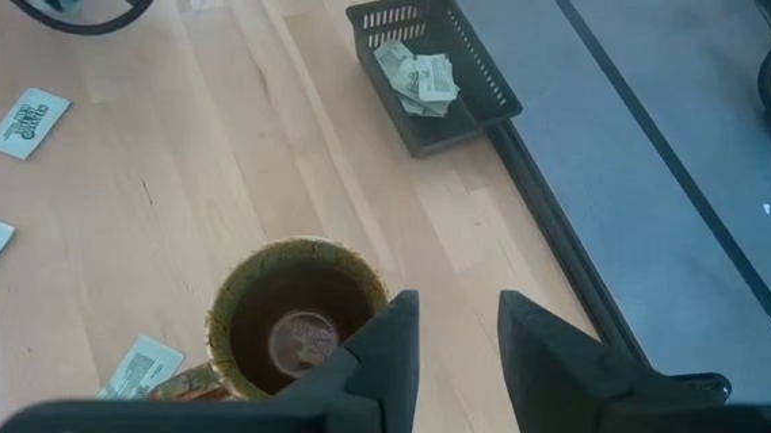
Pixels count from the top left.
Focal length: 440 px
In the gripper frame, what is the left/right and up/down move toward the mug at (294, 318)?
98 mm left, then 121 mm down.
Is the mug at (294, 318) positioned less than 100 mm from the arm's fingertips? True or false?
False.
